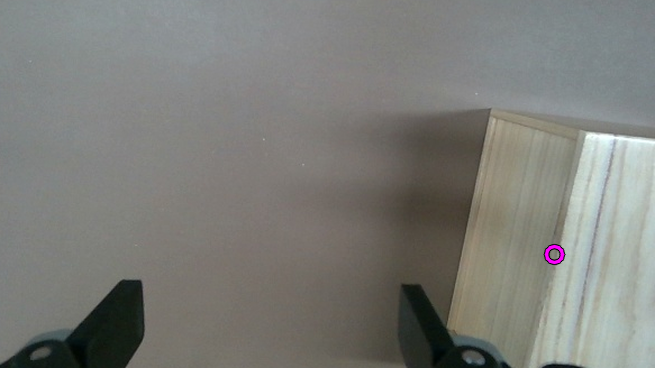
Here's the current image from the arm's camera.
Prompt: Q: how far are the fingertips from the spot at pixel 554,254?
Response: approx 365 millimeters

